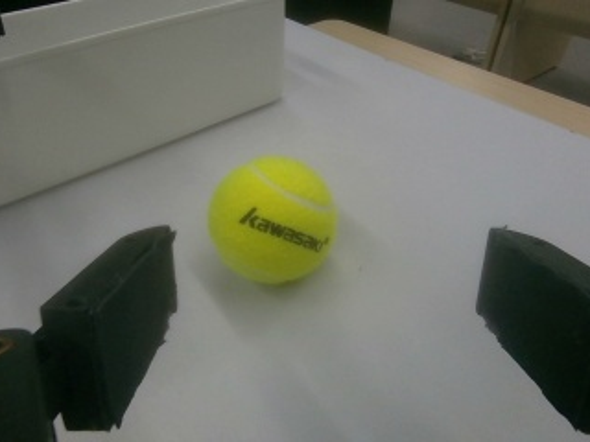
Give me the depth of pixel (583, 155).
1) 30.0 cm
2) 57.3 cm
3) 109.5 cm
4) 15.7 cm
1)
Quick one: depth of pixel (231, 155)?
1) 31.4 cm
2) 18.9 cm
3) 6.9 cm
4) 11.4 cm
1)
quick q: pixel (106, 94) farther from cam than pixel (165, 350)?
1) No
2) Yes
2)
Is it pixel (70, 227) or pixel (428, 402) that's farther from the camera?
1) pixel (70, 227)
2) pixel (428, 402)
1)
